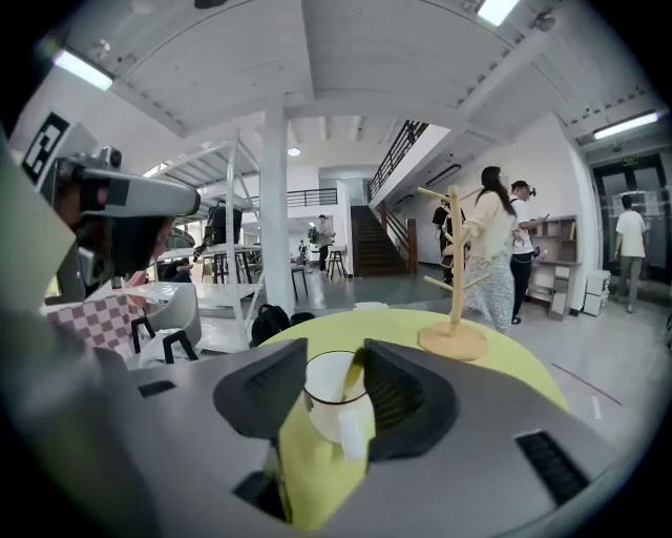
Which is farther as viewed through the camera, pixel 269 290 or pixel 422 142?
pixel 422 142

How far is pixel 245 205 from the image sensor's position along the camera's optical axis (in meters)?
1.427

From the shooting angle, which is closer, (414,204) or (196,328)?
(196,328)

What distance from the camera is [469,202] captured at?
9.292 feet

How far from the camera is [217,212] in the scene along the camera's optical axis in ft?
3.105

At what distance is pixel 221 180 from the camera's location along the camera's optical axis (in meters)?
1.520

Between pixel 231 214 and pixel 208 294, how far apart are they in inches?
31.78

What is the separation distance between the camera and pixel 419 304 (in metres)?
1.823

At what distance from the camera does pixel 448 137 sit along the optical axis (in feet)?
5.755

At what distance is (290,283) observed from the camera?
169.5cm

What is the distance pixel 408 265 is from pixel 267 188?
3.530 metres

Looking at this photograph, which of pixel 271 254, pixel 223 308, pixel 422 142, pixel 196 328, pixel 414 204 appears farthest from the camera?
pixel 414 204

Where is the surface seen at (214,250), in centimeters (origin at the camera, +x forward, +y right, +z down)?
(101.9, -91.9, -11.8)

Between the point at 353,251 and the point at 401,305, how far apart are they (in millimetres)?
1878

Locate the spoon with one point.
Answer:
(352, 369)

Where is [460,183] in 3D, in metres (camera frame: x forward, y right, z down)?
(2.974, 2.950, -1.983)

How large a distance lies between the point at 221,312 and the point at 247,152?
2.034 meters

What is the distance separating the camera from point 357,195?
17.695ft
